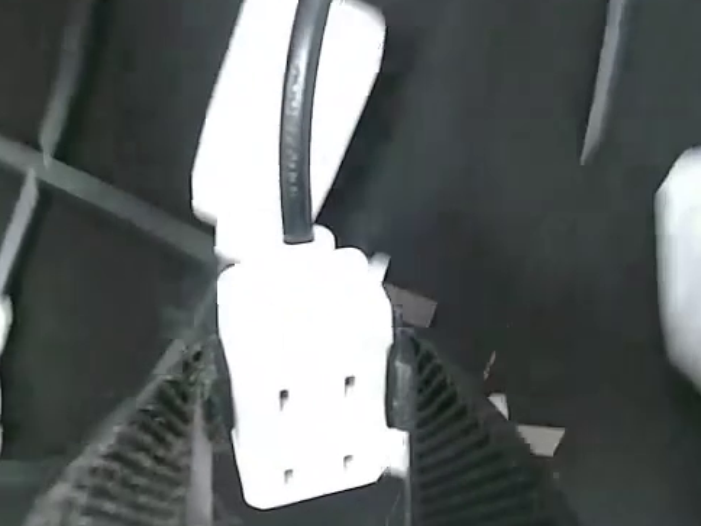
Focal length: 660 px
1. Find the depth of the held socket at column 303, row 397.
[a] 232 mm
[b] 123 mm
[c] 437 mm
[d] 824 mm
b
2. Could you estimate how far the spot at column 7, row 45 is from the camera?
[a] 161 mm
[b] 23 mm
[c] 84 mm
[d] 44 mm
a
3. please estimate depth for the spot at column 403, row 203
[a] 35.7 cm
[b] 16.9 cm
b
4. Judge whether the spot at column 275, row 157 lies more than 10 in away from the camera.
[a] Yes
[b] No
b
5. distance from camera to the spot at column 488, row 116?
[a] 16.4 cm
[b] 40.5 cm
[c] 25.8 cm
a
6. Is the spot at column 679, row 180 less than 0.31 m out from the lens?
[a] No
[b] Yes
b
